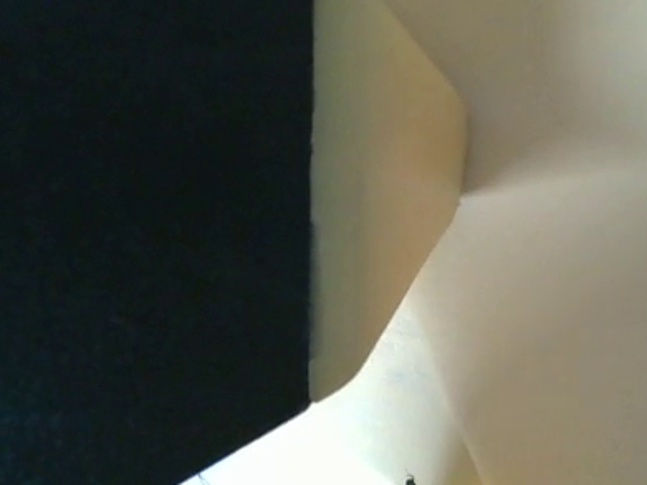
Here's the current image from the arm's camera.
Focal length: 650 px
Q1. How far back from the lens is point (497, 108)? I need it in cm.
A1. about 8.2 cm

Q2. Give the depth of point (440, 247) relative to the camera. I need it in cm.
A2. about 9.0 cm

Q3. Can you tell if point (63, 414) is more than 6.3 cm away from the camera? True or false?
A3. false

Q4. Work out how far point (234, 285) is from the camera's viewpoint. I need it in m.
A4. about 0.050 m

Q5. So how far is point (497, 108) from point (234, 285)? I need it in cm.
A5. about 4.7 cm

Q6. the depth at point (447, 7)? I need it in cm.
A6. about 8.2 cm

